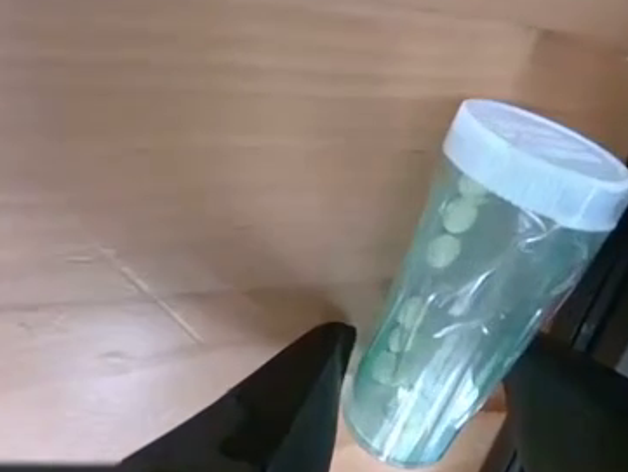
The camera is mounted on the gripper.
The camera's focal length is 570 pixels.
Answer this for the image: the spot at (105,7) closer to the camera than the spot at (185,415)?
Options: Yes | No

Yes

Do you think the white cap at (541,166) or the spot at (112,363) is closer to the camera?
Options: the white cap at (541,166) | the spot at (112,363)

the white cap at (541,166)

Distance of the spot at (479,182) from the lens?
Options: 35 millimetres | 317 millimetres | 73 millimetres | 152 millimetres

73 millimetres

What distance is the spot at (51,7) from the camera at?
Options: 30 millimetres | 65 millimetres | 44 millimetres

65 millimetres

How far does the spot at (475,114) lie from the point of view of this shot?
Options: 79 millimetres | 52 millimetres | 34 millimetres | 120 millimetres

79 millimetres

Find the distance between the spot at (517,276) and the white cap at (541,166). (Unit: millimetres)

16 millimetres.

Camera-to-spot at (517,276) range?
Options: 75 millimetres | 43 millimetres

75 millimetres

